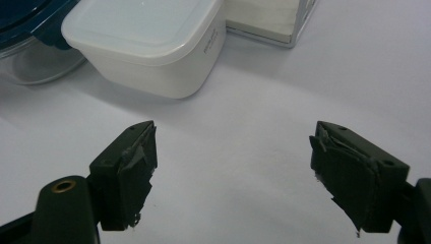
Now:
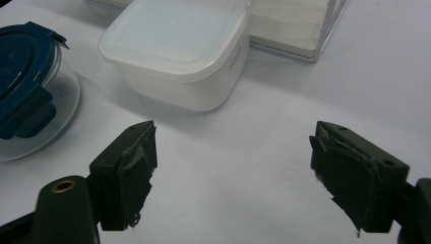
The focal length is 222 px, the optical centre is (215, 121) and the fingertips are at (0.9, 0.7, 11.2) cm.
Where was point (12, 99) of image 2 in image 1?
out of view
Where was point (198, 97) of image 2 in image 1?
[171, 82]
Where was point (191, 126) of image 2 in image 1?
[166, 114]
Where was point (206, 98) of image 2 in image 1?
[180, 83]
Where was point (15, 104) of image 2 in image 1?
out of view
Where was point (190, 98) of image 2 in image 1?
[162, 83]
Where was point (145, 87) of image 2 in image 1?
[116, 74]
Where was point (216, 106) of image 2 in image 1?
[191, 92]
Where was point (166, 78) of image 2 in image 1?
[134, 62]
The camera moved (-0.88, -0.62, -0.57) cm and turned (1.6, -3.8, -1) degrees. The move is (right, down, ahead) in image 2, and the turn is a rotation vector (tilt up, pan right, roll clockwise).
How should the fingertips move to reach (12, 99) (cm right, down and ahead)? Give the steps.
Match in image 1: out of view, so can't triangulate
Depth by eye ≈ 17.6 cm
Right of the camera = (x - centre x) * depth / focal length = (12 - 215) * 17.6 / 222 = -16.1 cm
Down from the camera = (y - centre y) * depth / focal length = (99 - 121) * 17.6 / 222 = -1.7 cm
Offset = (right, down, depth) - fingertips = (-16.1, -1.7, 17.6) - (0.9, 0.7, 11.2) = (-17.0, -2.4, 6.4) cm
Between the fingers? no
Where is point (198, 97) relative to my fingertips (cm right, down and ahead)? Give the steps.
Match in image 1: (171, 82)
Lens distortion: small
Without the rotation = (171, 82) rotated by (-1.6, 3.8, 1) degrees = (187, 88)
Shift in x = 187 - 198 = -11 px
Pixels from centre = 187 - 215 = -28 px
Depth = (focal length * move right - pixels from centre * move ahead) / shift = (222 * (-0.88) - (-28) * (-0.57)) / (-11) = (-195.36 - 15.96) / (-11) = -211.32 / (-11) = 19.2 cm
Right of the camera = (x - centre x) * depth / focal length = (198 - 215) * 19.2 / 222 = -1.5 cm
Down from the camera = (y - centre y) * depth / focal length = (97 - 121) * 19.2 / 222 = -2.1 cm
Offset = (right, down, depth) - fingertips = (-1.5, -2.1, 19.2) - (0.9, 0.7, 11.2) = (-2.4, -2.8, 8.0) cm
Between the fingers? no
